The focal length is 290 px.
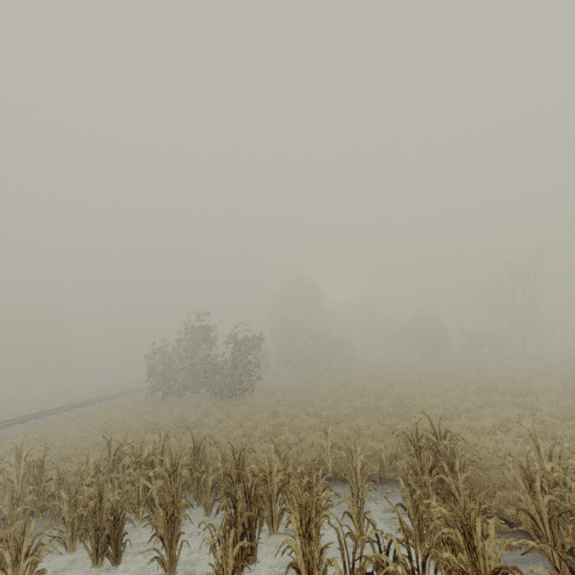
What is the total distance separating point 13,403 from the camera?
34188mm

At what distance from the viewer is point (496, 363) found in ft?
81.8

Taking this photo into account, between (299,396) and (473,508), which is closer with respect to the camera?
(473,508)

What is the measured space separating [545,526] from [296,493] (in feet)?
12.8

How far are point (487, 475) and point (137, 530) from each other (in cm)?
820

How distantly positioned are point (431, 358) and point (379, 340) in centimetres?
3052

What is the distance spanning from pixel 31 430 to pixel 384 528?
2024 cm

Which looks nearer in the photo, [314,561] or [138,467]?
[314,561]

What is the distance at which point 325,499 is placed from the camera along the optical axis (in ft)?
14.2

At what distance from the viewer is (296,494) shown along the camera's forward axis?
411 cm

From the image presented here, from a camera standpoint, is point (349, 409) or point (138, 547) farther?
point (349, 409)

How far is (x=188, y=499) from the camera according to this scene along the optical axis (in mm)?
7922

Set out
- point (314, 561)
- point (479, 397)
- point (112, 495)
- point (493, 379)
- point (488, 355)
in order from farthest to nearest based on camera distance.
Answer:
1. point (488, 355)
2. point (493, 379)
3. point (479, 397)
4. point (112, 495)
5. point (314, 561)

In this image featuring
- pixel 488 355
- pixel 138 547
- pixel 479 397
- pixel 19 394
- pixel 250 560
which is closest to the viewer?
pixel 250 560

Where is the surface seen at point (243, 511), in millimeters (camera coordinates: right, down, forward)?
(-826, 4163, 5340)

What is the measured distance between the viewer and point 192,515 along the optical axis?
716cm

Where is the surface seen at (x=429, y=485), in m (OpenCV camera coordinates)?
(2.43, 3.40, 4.94)

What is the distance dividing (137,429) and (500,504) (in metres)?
15.8

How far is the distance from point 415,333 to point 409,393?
25.9m
